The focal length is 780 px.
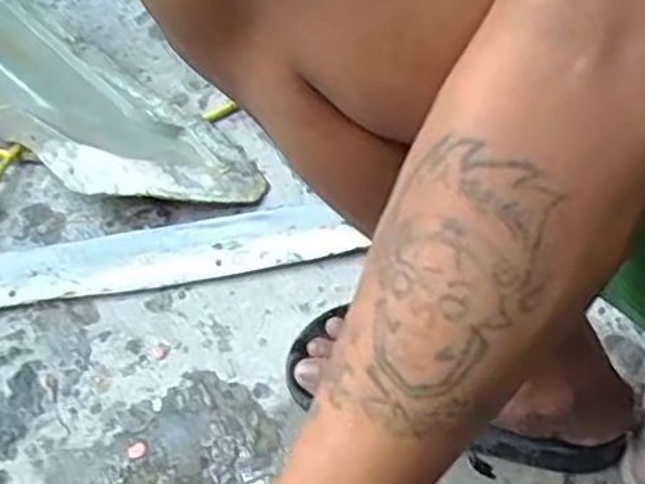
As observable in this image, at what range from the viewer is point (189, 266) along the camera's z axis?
0.71 meters

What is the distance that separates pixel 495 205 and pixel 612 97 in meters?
0.05

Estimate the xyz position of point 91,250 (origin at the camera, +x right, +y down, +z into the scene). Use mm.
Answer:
(-217, 8, 725)

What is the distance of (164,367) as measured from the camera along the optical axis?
668 millimetres

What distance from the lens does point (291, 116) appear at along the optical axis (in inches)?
11.79

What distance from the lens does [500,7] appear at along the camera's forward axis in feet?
0.82

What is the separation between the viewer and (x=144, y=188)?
28.33 inches

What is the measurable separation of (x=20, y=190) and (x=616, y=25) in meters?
0.69

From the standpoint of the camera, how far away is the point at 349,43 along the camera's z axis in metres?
0.27

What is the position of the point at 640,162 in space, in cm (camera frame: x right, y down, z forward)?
(9.7, -2.4, 23.9)

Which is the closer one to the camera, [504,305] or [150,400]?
[504,305]

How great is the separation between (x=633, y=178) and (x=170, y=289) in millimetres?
524

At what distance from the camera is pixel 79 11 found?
0.93 meters

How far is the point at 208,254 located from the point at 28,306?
0.558 feet

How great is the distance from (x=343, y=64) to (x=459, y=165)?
2.37 inches

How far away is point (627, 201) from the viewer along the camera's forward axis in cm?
24.5

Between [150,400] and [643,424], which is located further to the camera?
[150,400]

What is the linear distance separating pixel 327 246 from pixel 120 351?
0.21m

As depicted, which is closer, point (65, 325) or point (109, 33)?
point (65, 325)

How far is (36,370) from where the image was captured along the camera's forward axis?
26.28 inches

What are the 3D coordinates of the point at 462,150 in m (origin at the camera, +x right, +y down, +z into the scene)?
(0.044, -0.028, 0.244)

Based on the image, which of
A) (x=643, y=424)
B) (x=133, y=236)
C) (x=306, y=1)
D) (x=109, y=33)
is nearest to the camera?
(x=306, y=1)

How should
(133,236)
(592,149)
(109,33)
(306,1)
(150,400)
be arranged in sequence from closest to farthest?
(592,149)
(306,1)
(150,400)
(133,236)
(109,33)
